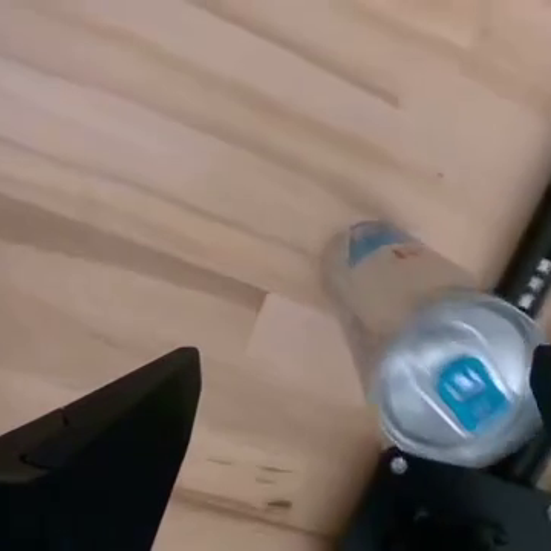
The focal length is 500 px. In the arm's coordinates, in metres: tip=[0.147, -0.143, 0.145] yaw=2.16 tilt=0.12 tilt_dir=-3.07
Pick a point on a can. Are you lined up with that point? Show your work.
Can: pixel (443, 339)
Spot straight below the gripper: (327, 238)
Offset right in the image ≈ 0.024 m
Offset up in the image ≈ -0.005 m
Image right, in the arm's axes = (cos(yaw), sin(yaw)) = (cos(2.16), sin(2.16)) = (-0.556, 0.831)
Image up, in the arm's axes = (-sin(yaw), cos(yaw)) = (-0.831, -0.556)
Move = offset right * image right + offset up * image up = 0.024 * (-0.556, 0.831) + (-0.005) * (-0.831, -0.556) = (-0.009, 0.023) m
Goal = tip + move = (0.147, -0.143) + (-0.009, 0.023) = (0.138, -0.120) m
Distance to move = sqrt((-0.009)^2 + 0.023^2) = 0.025 m
Lined up (within 0.02 m)? 0.025 >= 0.02, so no
